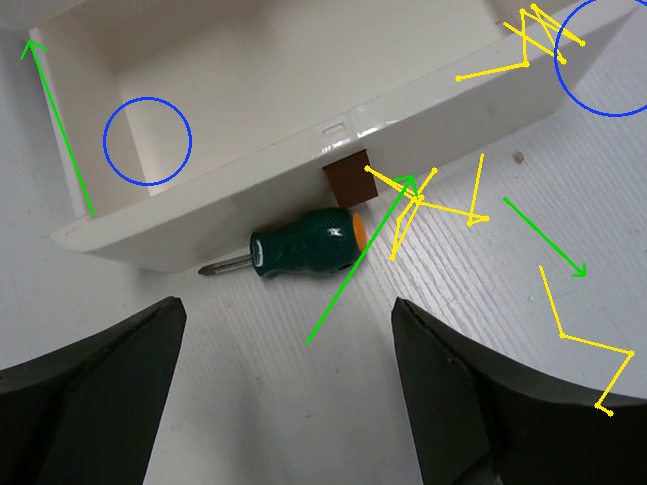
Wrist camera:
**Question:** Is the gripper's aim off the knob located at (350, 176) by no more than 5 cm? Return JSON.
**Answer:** {"result": true}

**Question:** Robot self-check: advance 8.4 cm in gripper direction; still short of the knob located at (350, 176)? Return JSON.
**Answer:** {"result": false}

